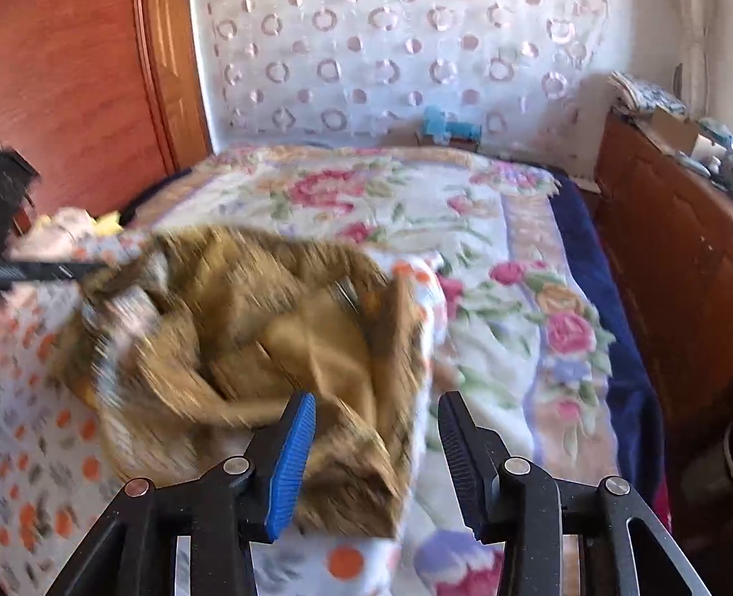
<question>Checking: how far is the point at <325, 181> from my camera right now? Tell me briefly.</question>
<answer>The point at <325, 181> has a depth from the camera of 1.08 meters.</answer>
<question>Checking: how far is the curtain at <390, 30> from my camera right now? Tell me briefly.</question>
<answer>The curtain at <390, 30> has a depth from the camera of 1.41 meters.</answer>
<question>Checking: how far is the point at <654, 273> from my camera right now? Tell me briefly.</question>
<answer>The point at <654, 273> has a depth from the camera of 0.99 meters.</answer>
